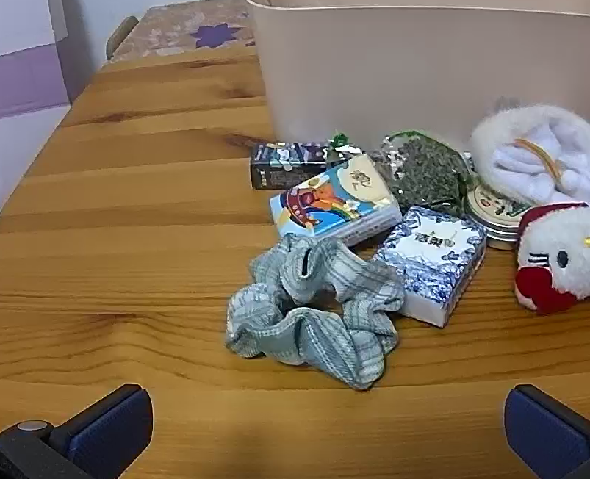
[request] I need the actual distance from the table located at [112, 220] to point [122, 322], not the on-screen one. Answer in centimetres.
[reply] 9.6 centimeters
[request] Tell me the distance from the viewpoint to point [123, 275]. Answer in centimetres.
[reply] 32.1 centimeters
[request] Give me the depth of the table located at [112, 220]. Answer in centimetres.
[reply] 36.2 centimeters
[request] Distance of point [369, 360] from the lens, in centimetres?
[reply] 24.5 centimeters
